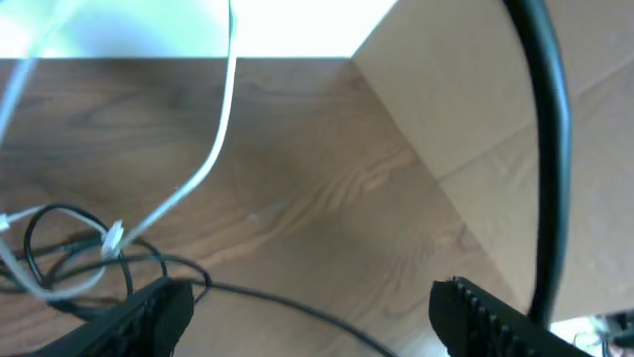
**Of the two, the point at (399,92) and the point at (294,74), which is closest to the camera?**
The point at (294,74).

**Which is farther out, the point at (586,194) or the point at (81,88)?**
The point at (586,194).

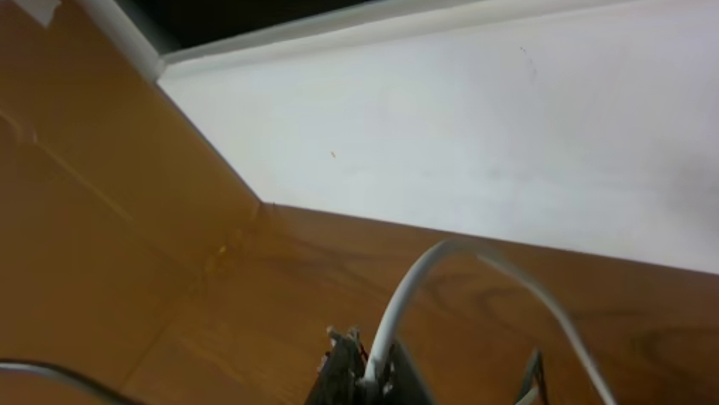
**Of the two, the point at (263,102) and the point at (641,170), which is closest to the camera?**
The point at (641,170).

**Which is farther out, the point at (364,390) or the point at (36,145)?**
The point at (36,145).

